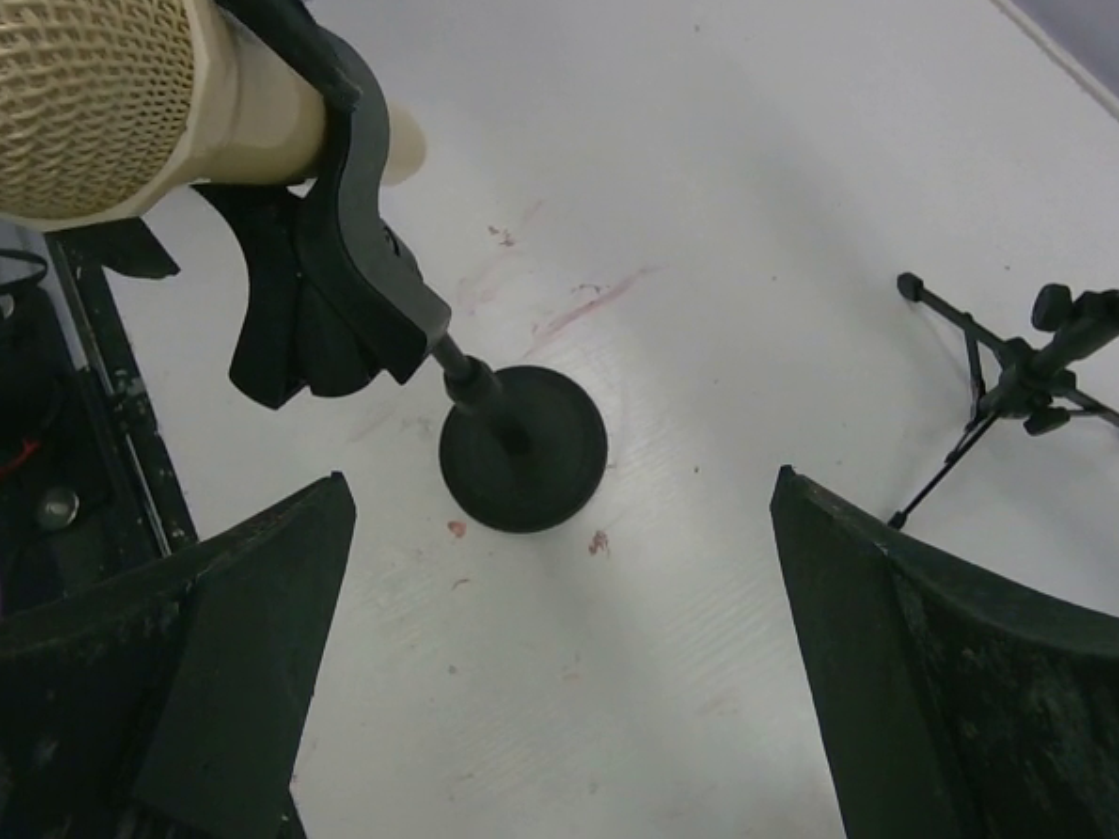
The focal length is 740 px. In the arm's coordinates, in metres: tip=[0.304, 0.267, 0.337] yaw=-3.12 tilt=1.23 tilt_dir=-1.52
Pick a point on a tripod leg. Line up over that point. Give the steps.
Tripod leg: at (977, 429)
Where the gripper would land: (627, 613)
Error right in the image ≈ 0.215 m
Error up in the image ≈ 0.101 m
Image right, in the arm's axes = (cos(yaw), sin(yaw)) = (cos(-3.12), sin(-3.12)) = (-1.000, -0.022)
Image up, in the arm's axes = (-sin(yaw), cos(yaw)) = (0.022, -1.000)
Move = error right · image right + error up · image up = 0.215 · (-1.000, -0.022) + 0.101 · (0.022, -1.000) = (-0.213, -0.106) m
New position = tip + move = (0.304, 0.267) + (-0.213, -0.106) = (0.091, 0.161) m
Distance to move = √((-0.213)² + (-0.106)²) = 0.238 m
Lined up before the move (within 0.02 m)? 0.238 ≥ 0.02, so no
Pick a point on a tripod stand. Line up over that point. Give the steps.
Tripod stand: at (1035, 377)
Where the gripper would land: (627, 613)
Error right in the image ≈ 0.219 m
Error up in the image ≈ 0.107 m
Image right, in the arm's axes = (cos(yaw), sin(yaw)) = (cos(-3.12), sin(-3.12)) = (-1.000, -0.022)
Image up, in the arm's axes = (-sin(yaw), cos(yaw)) = (0.022, -1.000)
Move = error right · image right + error up · image up = 0.219 · (-1.000, -0.022) + 0.107 · (0.022, -1.000) = (-0.217, -0.112) m
New position = tip + move = (0.304, 0.267) + (-0.217, -0.112) = (0.087, 0.155) m
Distance to move = √((-0.217)² + (-0.112)²) = 0.244 m
Lined up before the move (within 0.02 m)? 0.244 ≥ 0.02, so no
